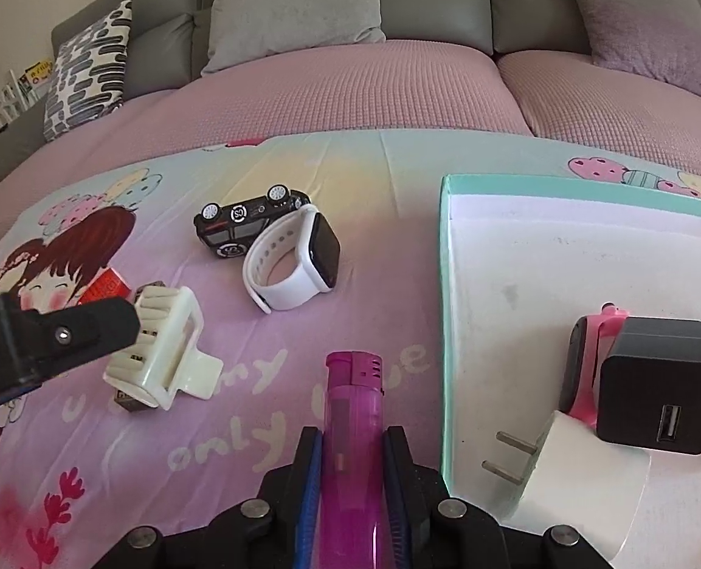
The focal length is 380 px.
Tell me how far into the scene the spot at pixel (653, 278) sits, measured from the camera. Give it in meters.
approx. 0.16 meters
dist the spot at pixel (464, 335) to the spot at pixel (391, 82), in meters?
approx. 0.41 meters
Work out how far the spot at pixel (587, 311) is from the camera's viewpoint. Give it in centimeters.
approx. 16 centimeters
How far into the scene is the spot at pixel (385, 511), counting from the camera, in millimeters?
approx. 100 millimeters
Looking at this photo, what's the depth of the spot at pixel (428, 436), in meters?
approx. 0.14 meters
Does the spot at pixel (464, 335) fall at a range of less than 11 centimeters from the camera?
no
